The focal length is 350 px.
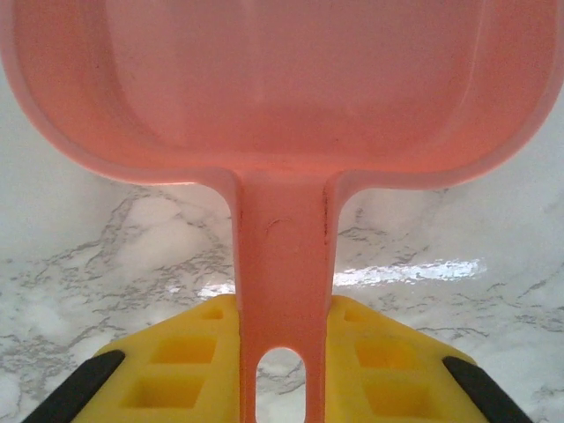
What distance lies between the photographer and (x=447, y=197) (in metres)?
0.125

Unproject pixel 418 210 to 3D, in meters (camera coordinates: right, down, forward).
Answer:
(0.050, 0.000, 0.126)

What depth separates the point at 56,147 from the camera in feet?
0.269

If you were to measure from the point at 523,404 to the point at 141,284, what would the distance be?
0.166 metres

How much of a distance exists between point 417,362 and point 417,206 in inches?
2.81

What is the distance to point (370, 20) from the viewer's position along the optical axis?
0.360 feet

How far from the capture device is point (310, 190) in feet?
0.280

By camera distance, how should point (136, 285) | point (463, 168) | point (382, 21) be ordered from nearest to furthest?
point (463, 168), point (382, 21), point (136, 285)

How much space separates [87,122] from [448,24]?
11.5 centimetres

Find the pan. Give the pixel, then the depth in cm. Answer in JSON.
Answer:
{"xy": [282, 88], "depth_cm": 11.4}

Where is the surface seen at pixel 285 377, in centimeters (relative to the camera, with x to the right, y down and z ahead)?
(0.2, 6.9, 14.1)

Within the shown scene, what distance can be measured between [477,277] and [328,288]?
0.079 meters

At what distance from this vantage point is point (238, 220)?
8.4cm

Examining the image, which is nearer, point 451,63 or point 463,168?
point 463,168

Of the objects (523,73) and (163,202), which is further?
(163,202)

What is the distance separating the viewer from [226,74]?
0.113 metres

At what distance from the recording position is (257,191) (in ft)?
0.284

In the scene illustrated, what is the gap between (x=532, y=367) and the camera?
0.142m
